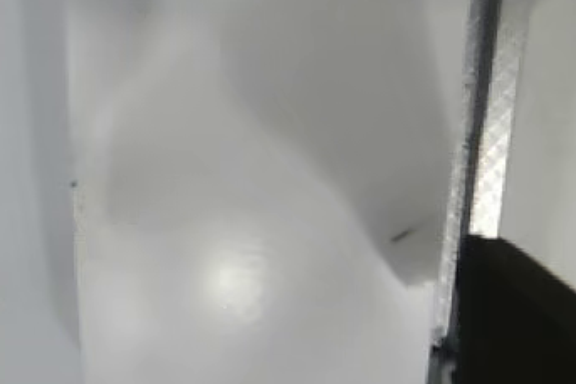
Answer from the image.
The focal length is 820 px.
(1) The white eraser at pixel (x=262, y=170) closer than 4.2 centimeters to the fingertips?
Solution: Yes.
